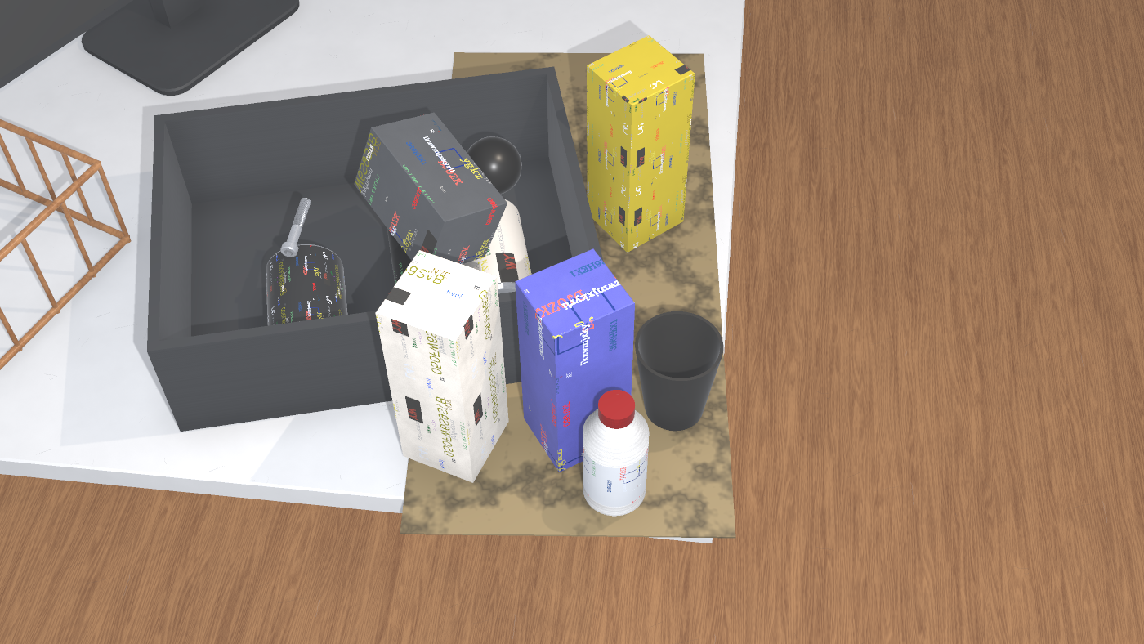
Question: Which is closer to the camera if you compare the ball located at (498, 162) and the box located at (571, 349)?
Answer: the box

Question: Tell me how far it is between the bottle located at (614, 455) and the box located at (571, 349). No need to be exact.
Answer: 0.1 m

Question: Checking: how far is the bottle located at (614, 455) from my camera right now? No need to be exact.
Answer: 1.1 m

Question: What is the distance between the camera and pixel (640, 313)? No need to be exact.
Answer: 1.3 m

